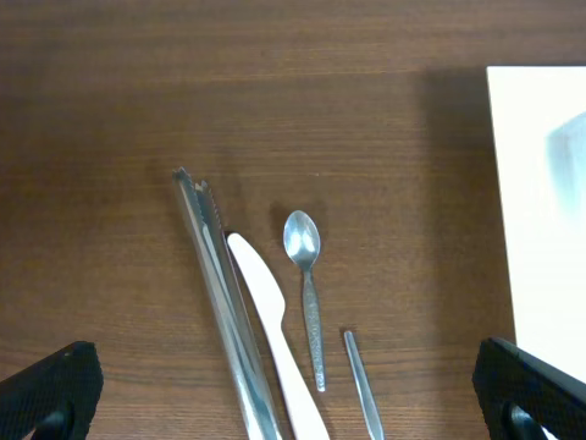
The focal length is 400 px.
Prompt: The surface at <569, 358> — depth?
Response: It's roughly 27.8 centimetres from the lens.

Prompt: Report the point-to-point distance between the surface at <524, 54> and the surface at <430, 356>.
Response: Approximately 28.1 centimetres.

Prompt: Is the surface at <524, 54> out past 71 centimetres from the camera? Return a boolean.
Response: False

